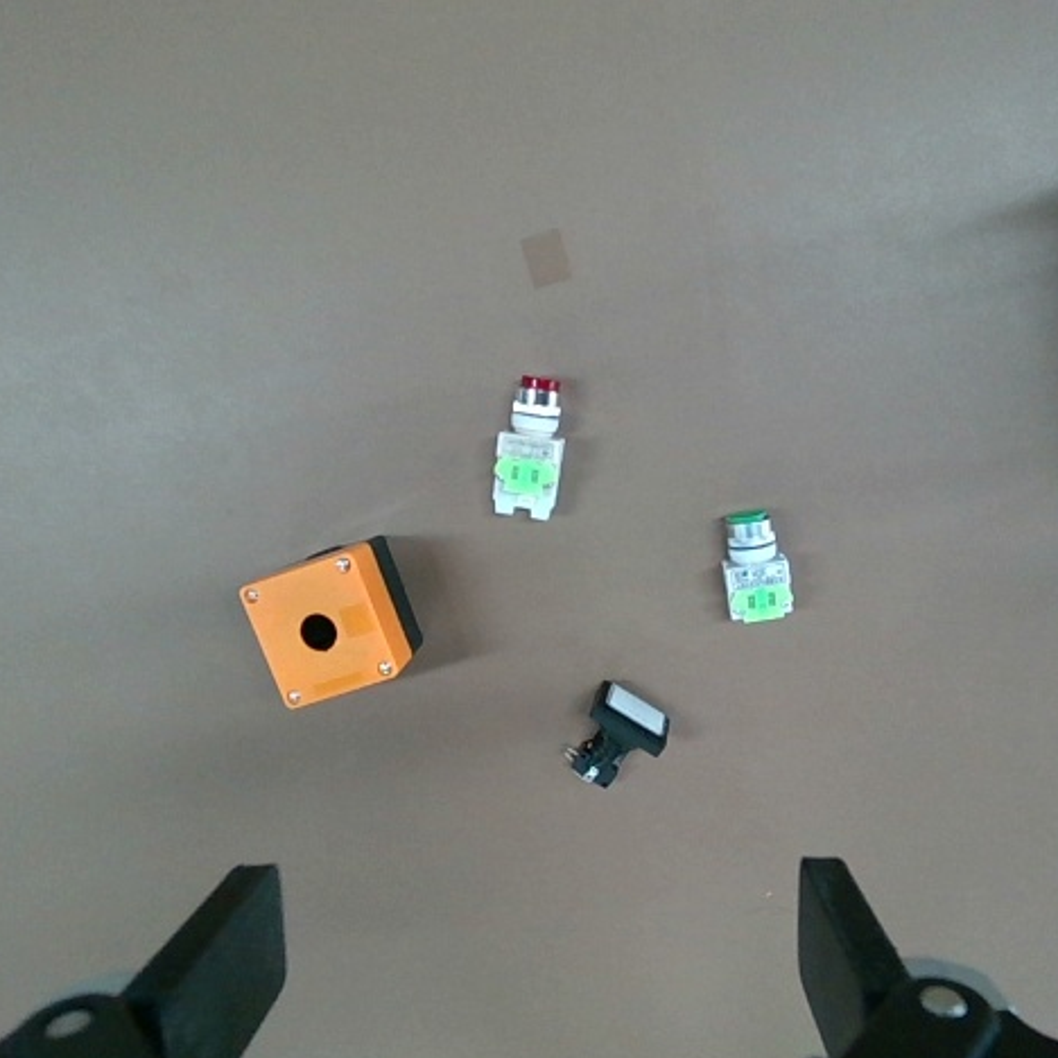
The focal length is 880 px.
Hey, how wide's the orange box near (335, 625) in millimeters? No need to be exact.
86
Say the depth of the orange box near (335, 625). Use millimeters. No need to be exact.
492
